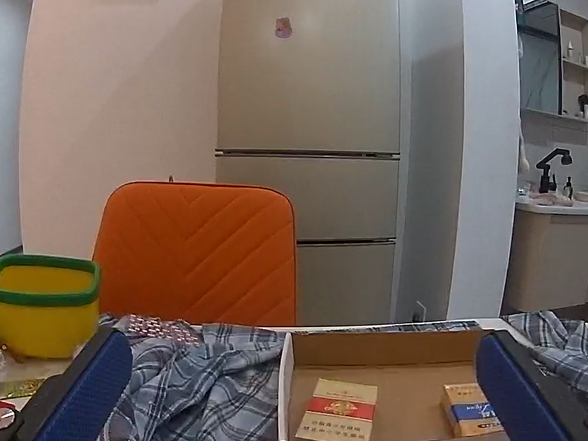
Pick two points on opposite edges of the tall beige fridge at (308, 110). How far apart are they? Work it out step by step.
Physical span ≈ 50.7 cm
Edges: (218, 109), (399, 113)
Span in the image = √((399 - 218)² + (113 - 109)²) = 181 px
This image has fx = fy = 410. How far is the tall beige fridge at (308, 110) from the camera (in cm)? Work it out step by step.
Distance = focal length × physical span / span in the image = 410 × 50.7 / 181 = 114.8 cm
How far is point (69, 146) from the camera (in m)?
1.48
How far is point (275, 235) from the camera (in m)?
0.62
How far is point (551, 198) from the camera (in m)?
1.56
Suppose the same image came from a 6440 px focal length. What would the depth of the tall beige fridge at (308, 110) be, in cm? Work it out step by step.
Distance = focal length × physical span / span in the image = 6440 × 50.7 / 181 = 1803.9 cm
